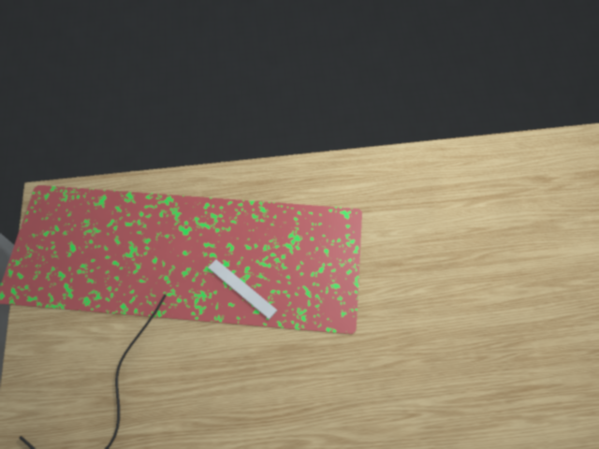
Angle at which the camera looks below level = 64°
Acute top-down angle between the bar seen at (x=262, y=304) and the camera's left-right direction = 40°
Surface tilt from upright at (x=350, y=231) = 90°
